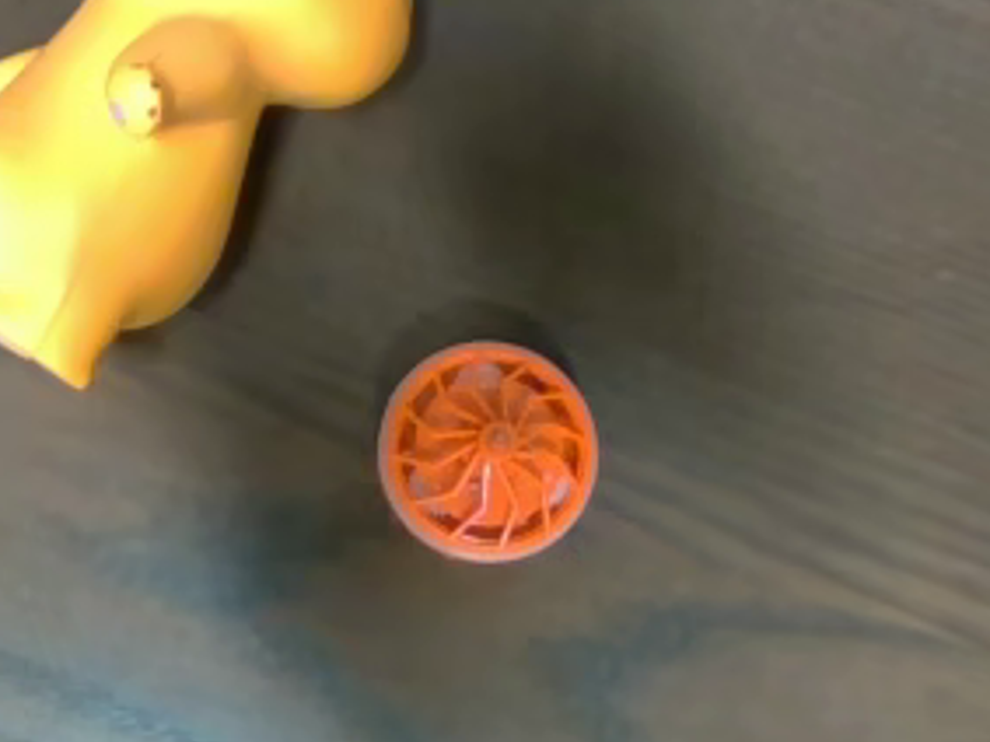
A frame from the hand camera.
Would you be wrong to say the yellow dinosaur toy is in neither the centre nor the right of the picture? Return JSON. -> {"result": "no"}
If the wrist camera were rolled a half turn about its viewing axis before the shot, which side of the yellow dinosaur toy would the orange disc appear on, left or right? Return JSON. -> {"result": "left"}
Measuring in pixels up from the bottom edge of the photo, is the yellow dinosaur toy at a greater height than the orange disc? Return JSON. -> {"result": "yes"}
